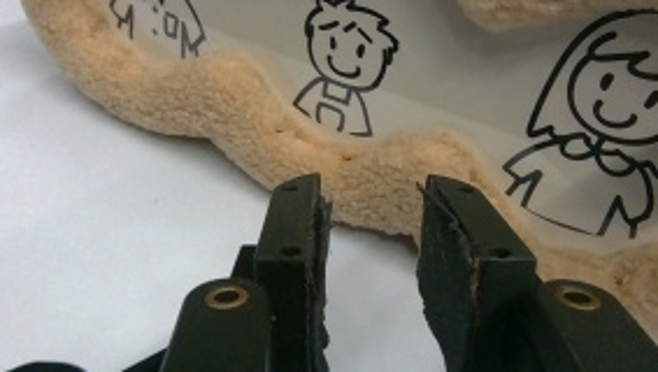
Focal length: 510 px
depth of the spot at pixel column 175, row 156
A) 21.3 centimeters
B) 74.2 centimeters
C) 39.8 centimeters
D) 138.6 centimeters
A
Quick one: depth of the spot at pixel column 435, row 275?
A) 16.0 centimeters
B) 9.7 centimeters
B
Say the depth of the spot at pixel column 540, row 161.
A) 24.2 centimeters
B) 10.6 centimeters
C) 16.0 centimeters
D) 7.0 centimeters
C
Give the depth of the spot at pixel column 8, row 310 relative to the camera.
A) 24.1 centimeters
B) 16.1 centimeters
B
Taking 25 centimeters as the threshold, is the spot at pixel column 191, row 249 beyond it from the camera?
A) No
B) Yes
A
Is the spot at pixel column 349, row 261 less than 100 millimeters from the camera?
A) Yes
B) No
B
